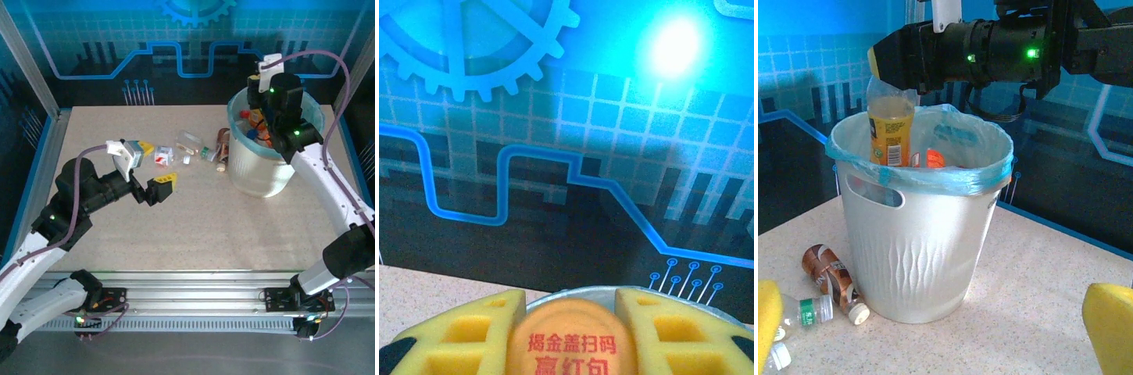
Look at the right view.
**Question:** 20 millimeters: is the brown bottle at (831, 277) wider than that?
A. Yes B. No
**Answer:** A. Yes

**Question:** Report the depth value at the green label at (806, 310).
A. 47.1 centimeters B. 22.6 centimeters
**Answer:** A. 47.1 centimeters

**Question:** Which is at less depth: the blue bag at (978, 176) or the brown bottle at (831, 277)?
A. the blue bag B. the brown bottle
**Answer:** A. the blue bag

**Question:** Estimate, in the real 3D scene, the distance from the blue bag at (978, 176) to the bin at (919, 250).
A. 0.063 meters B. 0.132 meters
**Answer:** B. 0.132 meters

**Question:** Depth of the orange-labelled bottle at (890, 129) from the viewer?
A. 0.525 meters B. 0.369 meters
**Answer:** B. 0.369 meters

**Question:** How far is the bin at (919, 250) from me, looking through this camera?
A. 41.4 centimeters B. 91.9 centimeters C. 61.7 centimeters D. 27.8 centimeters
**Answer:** A. 41.4 centimeters

